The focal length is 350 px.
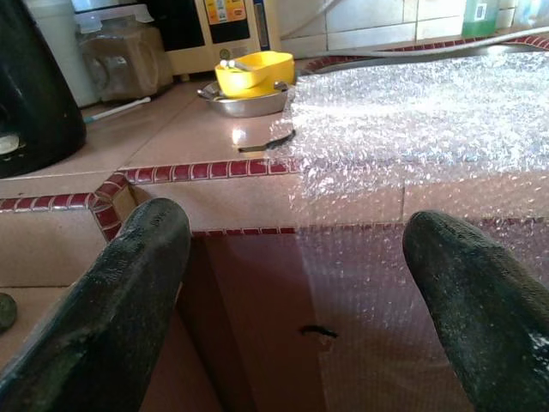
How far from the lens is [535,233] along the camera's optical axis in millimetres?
316

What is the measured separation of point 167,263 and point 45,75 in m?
0.423

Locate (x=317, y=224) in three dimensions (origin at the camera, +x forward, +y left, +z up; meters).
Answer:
(0.341, -0.042, -0.019)

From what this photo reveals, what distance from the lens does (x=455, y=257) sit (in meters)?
0.076

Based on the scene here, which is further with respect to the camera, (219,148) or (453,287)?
(219,148)

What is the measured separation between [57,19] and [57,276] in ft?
1.441

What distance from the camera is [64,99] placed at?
42.0cm

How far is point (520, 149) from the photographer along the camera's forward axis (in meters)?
0.272

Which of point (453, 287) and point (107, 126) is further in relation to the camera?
point (107, 126)

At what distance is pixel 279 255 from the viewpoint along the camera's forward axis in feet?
1.342

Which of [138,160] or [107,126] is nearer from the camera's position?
[138,160]

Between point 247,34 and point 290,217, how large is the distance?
0.435 meters

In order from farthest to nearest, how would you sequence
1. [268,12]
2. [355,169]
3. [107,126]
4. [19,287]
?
[268,12] > [107,126] > [19,287] > [355,169]

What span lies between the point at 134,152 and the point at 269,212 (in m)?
0.188

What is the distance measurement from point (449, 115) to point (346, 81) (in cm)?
13.2

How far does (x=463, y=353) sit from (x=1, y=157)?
45.2 centimetres

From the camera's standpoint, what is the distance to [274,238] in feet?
1.265

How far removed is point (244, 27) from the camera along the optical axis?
0.624 m

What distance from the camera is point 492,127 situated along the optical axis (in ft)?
0.948

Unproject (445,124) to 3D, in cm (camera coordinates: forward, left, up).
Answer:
(30.2, -15.0, 7.1)

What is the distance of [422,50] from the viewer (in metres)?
0.691

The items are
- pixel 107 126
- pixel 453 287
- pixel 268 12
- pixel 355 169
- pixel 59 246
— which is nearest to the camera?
pixel 453 287

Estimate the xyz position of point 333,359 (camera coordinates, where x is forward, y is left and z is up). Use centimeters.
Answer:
(54.7, -9.2, -24.6)
